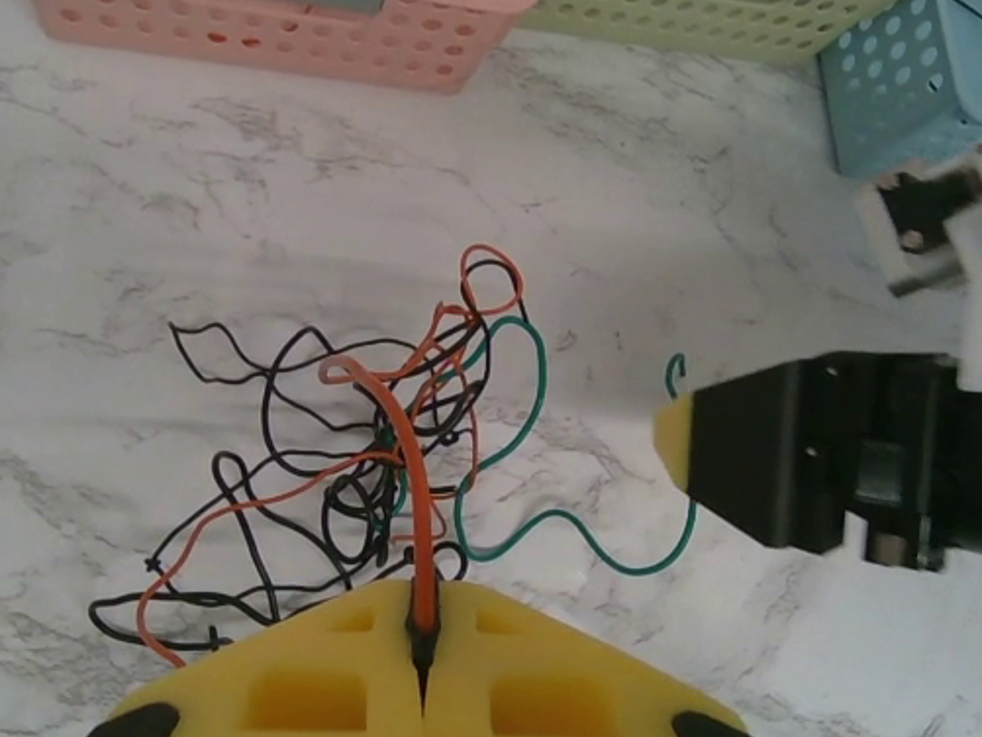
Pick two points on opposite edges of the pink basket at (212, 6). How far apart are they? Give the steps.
Real span: about 20.1 cm
Edge pixels: (36, 6), (530, 6)
Span in pixels = 530 - 36 = 494 px
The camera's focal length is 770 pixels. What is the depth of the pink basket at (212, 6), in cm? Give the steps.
Depth = focal length * real span / span in pixels = 770 * 20.1 / 494 = 31.3 cm
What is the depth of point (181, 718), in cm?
6.3
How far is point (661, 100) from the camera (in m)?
0.416
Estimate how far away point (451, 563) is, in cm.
32.9
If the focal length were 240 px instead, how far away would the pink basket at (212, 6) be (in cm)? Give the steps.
Depth = focal length * real span / span in pixels = 240 * 20.1 / 494 = 9.8 cm
